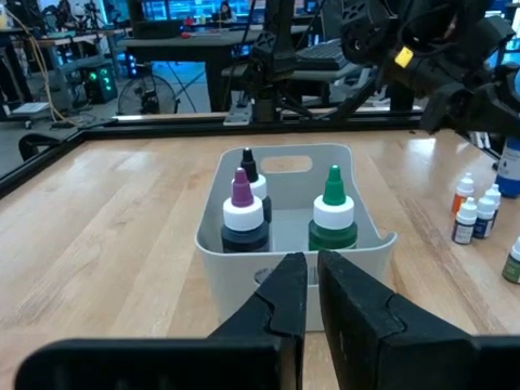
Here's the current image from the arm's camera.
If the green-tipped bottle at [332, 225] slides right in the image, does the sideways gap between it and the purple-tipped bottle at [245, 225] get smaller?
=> No.
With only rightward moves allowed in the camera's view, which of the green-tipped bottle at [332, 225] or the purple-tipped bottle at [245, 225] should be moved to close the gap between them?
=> The purple-tipped bottle.
